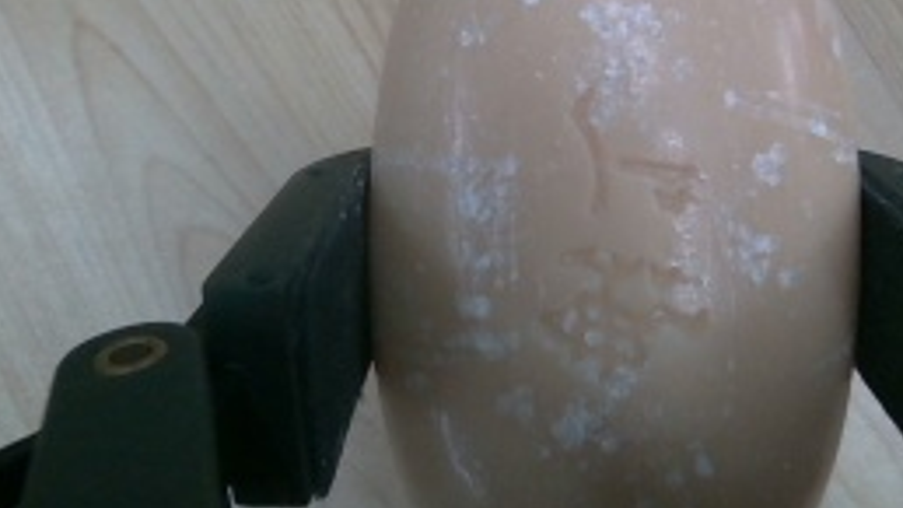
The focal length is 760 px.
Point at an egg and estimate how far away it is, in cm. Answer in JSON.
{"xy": [614, 183], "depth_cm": 7.5}
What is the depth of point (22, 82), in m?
0.148
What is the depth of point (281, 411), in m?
0.070
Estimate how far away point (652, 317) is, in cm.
7.5
